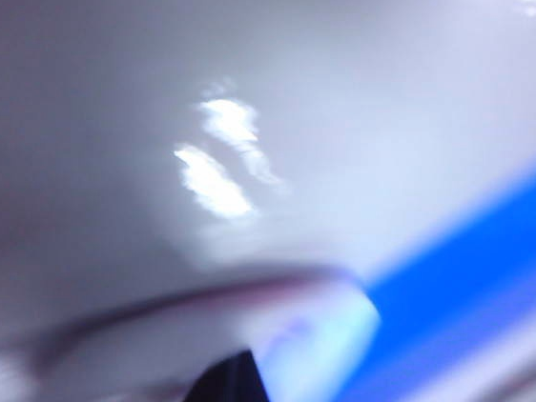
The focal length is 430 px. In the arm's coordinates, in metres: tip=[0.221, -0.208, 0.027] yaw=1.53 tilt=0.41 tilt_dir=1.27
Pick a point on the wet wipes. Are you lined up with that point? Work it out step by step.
Wet wipes: pixel (251, 335)
Going straight down, the gripper lands at: (229, 331)
Error right in the picture ≈ 0.005 m
Error up in the picture ≈ -0.004 m
Picture right, in the arm's axes = (cos(yaw), sin(yaw)) = (cos(1.53), sin(1.53)) = (0.041, 0.999)
Picture up, in the arm's axes = (-sin(yaw), cos(yaw)) = (-0.999, 0.041)
Move = error right × picture right + error up × picture up = 0.005 × (0.041, 0.999) + (-0.004) × (-0.999, 0.041) = (0.004, 0.005) m
New position = tip + move = (0.221, -0.208) + (0.004, 0.005) = (0.225, -0.203) m
Length of the move = √(0.004² + 0.005²) = 0.006 m
Lined up (within 0.02 m)? 0.006 < 0.02, so yes
